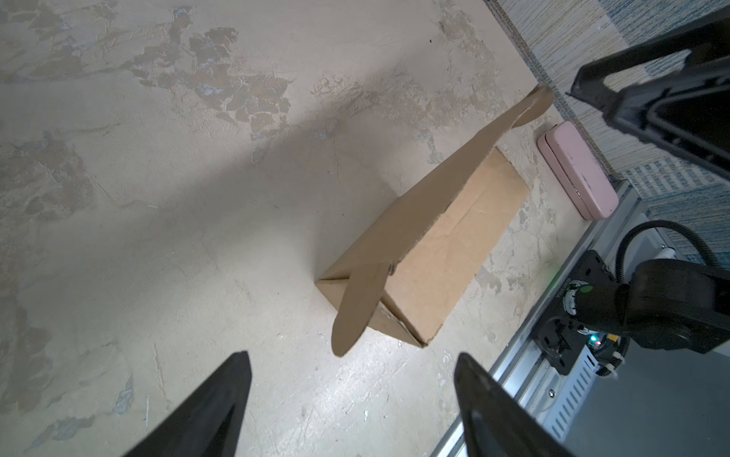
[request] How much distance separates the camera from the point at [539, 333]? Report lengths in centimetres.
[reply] 34.9 cm
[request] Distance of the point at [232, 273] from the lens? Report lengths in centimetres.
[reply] 26.2 cm
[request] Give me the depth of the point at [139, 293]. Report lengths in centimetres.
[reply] 23.5 cm
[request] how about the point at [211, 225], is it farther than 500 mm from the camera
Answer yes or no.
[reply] no
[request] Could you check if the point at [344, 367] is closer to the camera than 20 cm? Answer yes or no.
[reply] no
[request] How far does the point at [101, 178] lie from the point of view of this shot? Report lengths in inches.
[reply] 9.7 in
